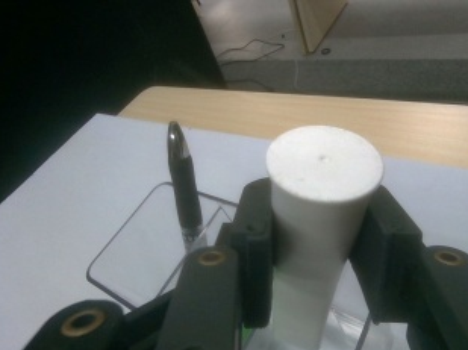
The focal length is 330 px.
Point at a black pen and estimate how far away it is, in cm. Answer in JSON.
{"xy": [179, 158], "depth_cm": 14.2}
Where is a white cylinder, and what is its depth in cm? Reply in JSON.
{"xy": [324, 162], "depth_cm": 7.9}
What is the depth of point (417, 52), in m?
1.52
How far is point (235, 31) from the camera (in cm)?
221.5
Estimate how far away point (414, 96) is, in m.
1.35
